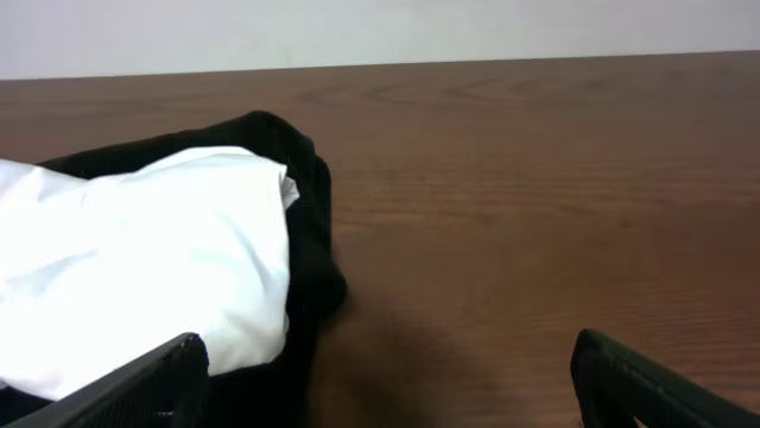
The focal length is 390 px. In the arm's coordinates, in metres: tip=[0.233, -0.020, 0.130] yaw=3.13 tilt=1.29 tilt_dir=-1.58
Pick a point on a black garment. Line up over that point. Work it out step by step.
Black garment: at (257, 394)
Spot straight below the gripper: below the image
Offset right in the image ≈ -0.061 m
Offset up in the image ≈ 0.035 m
Image right, in the arm's axes = (cos(yaw), sin(yaw)) = (cos(3.13), sin(3.13)) = (-1.000, 0.012)
Image up, in the arm's axes = (-sin(yaw), cos(yaw)) = (-0.012, -1.000)
Move = offset right × image right + offset up × image up = -0.061 × (-1.000, 0.012) + 0.035 × (-0.012, -1.000) = (0.061, -0.036) m
New position = tip + move = (0.233, -0.020) + (0.061, -0.036) = (0.294, -0.056) m
Length of the move = √(0.061² + (-0.036)²) = 0.071 m
Lined up to begin with (within 0.02 m)? 0.071 ≥ 0.02, so no
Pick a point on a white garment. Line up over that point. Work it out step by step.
White garment: at (144, 253)
Spot straight below the gripper: below the image
Offset right in the image ≈ -0.108 m
Offset up in the image ≈ 0.068 m
Image right, in the arm's axes = (cos(yaw), sin(yaw)) = (cos(3.13), sin(3.13)) = (-1.000, 0.012)
Image up, in the arm's axes = (-sin(yaw), cos(yaw)) = (-0.012, -1.000)
Move = offset right × image right + offset up × image up = -0.108 × (-1.000, 0.012) + 0.068 × (-0.012, -1.000) = (0.107, -0.069) m
New position = tip + move = (0.233, -0.020) + (0.107, -0.069) = (0.340, -0.089) m
Length of the move = √(0.107² + (-0.069)²) = 0.127 m
Lined up to begin with (within 0.02 m)? 0.127 ≥ 0.02, so no
